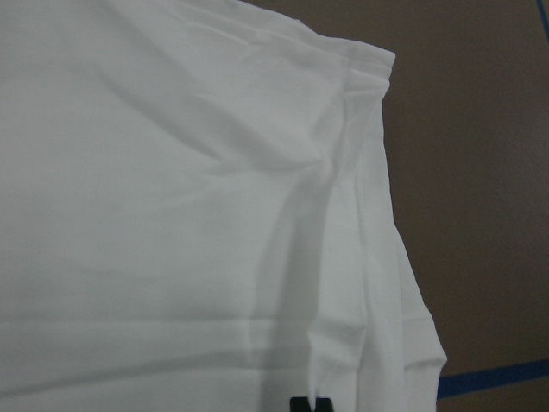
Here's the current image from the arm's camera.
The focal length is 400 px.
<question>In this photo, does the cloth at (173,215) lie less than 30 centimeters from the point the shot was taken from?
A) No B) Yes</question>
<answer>B)</answer>
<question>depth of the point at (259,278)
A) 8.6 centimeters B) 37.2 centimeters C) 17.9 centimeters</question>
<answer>C)</answer>
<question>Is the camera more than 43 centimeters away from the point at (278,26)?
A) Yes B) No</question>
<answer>B)</answer>
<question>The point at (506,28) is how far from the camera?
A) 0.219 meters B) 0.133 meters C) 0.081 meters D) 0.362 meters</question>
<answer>D)</answer>
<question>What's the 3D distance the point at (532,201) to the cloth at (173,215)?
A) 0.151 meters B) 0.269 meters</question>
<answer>B)</answer>
